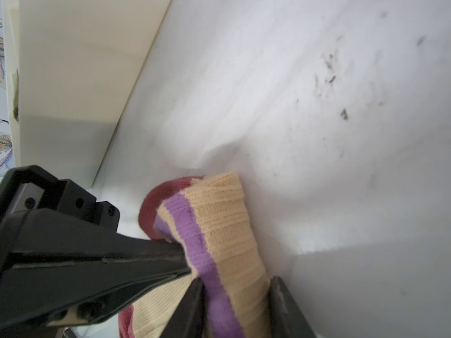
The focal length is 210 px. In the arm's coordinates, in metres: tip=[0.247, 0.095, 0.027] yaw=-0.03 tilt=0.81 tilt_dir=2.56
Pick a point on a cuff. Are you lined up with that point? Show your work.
Cuff: pixel (228, 251)
Where the gripper would land if lowered straight down: (233, 289)
Gap right in the picture ≈ 0.001 m
Gap up in the picture ≈ 0.018 m
Picture right, in the arm's axes = (cos(yaw), sin(yaw)) = (cos(-0.03), sin(-0.03)) = (1.000, -0.030)
Picture up, in the arm's axes = (-sin(yaw), cos(yaw)) = (0.030, 1.000)
Move = gap right × picture right + gap up × picture up = 0.001 × (1.000, -0.030) + 0.018 × (0.030, 1.000) = (0.002, 0.018) m
Goal = tip + move = (0.247, 0.095) + (0.002, 0.018) = (0.249, 0.113) m
Length of the move = √(0.002² + 0.018²) = 0.018 m
Lined up (within 0.02 m)? 0.018 < 0.02, so yes
